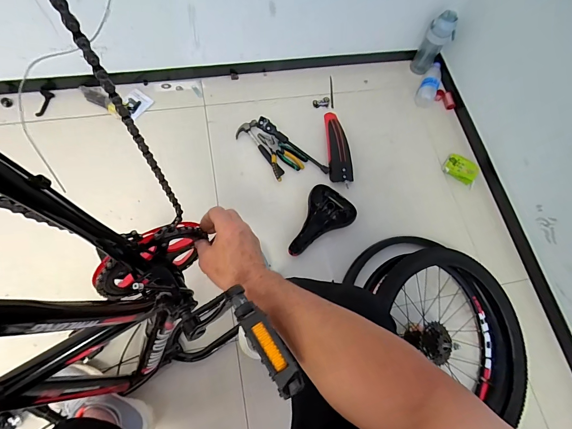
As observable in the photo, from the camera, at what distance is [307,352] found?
1.122 ft

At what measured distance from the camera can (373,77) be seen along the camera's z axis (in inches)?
46.89

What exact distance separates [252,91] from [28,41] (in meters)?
0.674

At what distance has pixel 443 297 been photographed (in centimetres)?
96.6

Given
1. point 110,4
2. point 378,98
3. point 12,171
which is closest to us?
point 12,171

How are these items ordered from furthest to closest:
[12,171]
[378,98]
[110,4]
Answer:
[378,98] > [110,4] > [12,171]

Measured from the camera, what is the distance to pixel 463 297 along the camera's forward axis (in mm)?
947

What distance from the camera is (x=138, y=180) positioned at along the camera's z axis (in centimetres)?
97.3

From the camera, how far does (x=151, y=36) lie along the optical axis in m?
0.995

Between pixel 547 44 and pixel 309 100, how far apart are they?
668 millimetres

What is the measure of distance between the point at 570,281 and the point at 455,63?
0.765 metres

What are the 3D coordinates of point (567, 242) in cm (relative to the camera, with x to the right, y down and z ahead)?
(75.6, 7.5, 85.6)

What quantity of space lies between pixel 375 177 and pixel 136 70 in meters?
0.893

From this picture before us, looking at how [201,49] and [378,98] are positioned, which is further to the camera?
[378,98]

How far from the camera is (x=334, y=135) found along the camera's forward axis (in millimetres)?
1053

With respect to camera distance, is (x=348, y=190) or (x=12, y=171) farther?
(x=348, y=190)

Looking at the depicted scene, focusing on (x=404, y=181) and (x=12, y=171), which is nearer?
(x=12, y=171)

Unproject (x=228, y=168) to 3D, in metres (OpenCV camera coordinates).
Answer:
(-0.187, -0.151, 1.038)

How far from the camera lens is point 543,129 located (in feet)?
2.534

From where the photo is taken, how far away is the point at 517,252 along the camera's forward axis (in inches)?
40.36

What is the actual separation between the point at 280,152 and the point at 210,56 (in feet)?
1.296

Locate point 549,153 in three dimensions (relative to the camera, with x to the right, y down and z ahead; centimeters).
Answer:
(64.2, -14.9, 77.6)

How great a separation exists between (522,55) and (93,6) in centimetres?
117.4
